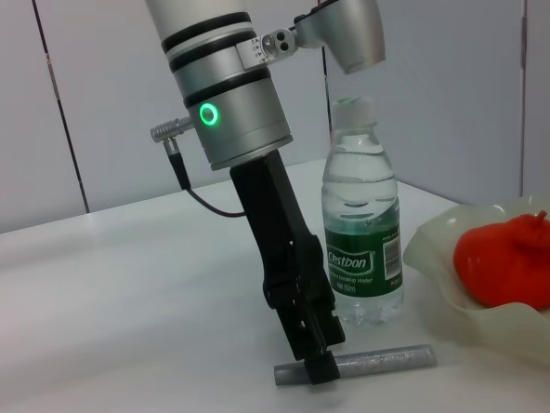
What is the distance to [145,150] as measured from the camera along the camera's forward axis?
2.802 feet

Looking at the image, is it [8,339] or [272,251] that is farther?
[8,339]

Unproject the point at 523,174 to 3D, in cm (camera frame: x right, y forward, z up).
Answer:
(25.5, 58.0, 3.3)

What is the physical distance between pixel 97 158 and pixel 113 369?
457 mm

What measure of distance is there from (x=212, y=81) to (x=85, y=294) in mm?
341

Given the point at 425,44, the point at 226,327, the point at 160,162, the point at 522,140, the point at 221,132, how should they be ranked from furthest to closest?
the point at 160,162
the point at 425,44
the point at 522,140
the point at 226,327
the point at 221,132

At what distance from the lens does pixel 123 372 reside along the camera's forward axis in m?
0.439

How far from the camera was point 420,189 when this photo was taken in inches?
29.54

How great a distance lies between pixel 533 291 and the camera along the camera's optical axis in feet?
1.402

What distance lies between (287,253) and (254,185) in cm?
4.7

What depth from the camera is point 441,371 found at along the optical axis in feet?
1.281

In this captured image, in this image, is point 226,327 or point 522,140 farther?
point 522,140

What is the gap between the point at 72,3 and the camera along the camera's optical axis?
759 mm

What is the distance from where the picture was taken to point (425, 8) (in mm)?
656

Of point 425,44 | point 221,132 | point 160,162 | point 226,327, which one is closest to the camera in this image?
point 221,132

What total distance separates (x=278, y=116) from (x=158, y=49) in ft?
1.769

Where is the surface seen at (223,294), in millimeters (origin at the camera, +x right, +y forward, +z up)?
(-49, 540, -84)

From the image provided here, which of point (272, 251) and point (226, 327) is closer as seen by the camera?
point (272, 251)

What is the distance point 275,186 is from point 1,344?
32.2cm

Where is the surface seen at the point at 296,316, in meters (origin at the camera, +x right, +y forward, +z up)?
(0.013, 0.346, -0.068)

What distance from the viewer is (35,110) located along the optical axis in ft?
2.585

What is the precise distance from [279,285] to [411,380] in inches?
4.72

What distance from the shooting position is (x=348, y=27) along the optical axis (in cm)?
31.2
